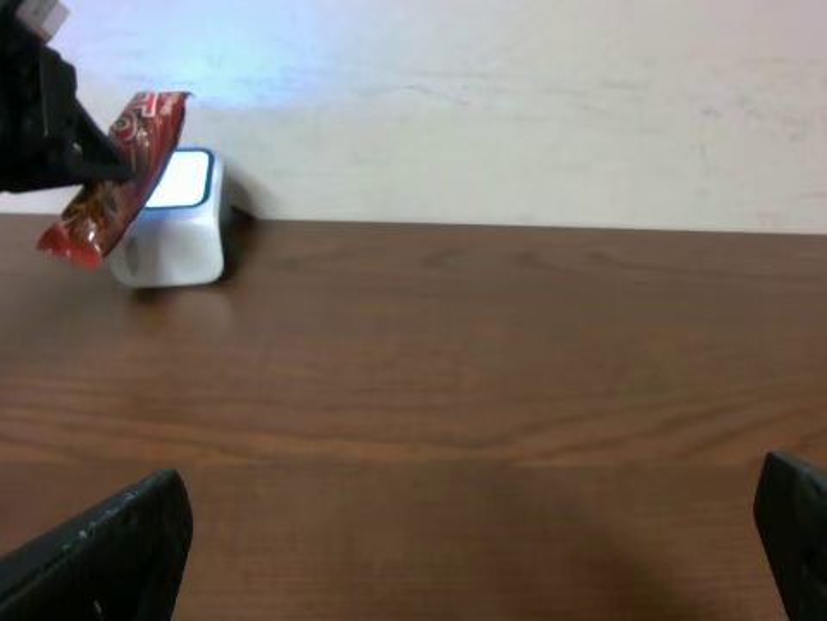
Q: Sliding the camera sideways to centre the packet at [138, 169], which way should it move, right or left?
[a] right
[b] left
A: b
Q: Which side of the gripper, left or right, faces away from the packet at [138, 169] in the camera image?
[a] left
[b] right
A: b
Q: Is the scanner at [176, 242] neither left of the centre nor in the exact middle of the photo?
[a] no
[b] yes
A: a
